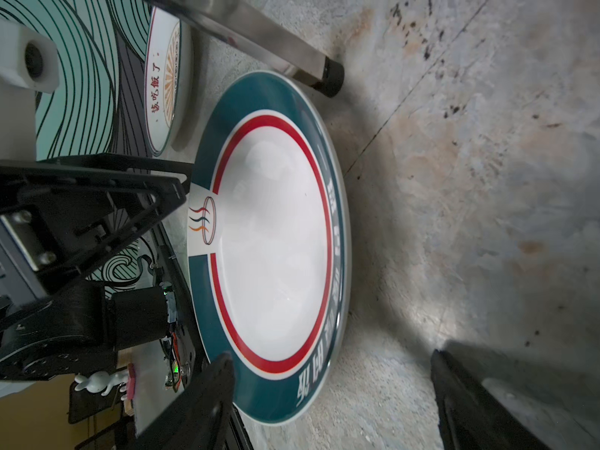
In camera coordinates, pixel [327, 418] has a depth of 14.0 centimeters.
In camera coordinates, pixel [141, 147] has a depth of 53.3 centimeters.
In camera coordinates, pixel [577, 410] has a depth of 6.0 centimeters.
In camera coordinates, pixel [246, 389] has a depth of 17.6 centimeters.
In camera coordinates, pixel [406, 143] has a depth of 10.0 centimeters.
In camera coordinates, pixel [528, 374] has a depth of 6.9 centimeters.
